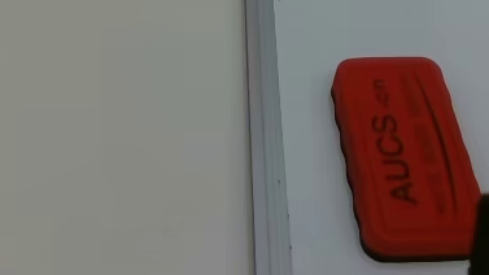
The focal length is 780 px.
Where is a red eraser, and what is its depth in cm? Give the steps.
Pixel: (414, 188)
Edge pixels: (388, 59), (429, 260)
Span in the image = √((429 − 388)² + (260 − 59)²) = 205 px
Physical span ≈ 10.7 cm
Distance from the camera = focal length × physical span / span in the image = 780 × 10.7 / 205 = 40.7 cm
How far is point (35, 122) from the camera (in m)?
0.423
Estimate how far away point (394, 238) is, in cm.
35.5
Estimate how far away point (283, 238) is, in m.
0.376
